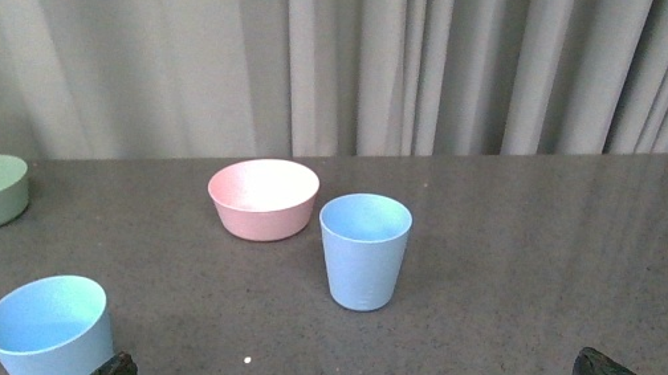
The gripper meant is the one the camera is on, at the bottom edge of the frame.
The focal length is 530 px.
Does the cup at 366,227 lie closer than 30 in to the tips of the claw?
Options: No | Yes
Yes
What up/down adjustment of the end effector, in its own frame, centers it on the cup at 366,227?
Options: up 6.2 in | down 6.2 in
down 6.2 in
